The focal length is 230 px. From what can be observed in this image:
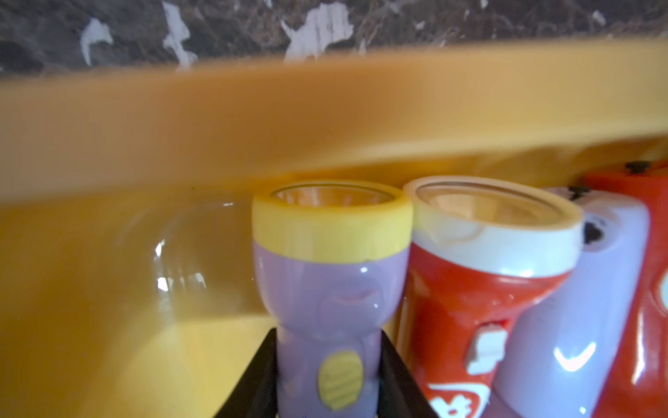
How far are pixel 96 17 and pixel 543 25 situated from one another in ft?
0.50

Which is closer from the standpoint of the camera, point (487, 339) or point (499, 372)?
point (487, 339)

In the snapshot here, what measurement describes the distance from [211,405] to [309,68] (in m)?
0.15

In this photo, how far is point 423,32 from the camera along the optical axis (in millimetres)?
83

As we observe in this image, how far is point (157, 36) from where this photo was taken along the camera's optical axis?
74mm

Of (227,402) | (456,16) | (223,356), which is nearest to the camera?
(227,402)

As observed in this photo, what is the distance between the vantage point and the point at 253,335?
10.3cm

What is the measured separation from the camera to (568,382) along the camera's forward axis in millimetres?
84

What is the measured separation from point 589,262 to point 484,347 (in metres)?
0.04

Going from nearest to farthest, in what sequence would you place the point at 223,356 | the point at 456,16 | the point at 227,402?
the point at 227,402 < the point at 456,16 < the point at 223,356

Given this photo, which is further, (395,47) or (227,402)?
(395,47)

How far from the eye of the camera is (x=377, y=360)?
72 millimetres

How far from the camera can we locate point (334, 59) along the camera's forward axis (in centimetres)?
8.2

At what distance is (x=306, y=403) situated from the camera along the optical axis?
0.07m

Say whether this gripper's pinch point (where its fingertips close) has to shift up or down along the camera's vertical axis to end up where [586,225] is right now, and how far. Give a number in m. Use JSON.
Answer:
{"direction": "up", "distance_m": 0.045}

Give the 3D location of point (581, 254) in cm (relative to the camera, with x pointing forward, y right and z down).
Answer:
(7.1, 7.8, 1.3)

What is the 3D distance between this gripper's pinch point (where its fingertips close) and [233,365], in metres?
0.05

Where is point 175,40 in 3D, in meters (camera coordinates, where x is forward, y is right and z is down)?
(0.075, -0.049, -0.050)

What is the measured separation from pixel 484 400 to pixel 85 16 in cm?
17.6

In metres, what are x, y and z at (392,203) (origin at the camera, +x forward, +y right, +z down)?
(0.061, 0.017, -0.001)

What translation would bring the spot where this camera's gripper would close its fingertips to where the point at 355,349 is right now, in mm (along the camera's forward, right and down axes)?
(-31, 7, -14)

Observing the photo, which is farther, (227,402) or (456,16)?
(456,16)

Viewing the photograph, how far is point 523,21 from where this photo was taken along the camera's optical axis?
8.5cm

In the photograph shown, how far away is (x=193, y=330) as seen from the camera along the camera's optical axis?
3.90 inches

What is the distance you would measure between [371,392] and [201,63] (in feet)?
0.37

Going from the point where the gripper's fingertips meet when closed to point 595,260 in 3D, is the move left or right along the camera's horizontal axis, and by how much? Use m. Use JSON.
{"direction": "right", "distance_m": 0.081}
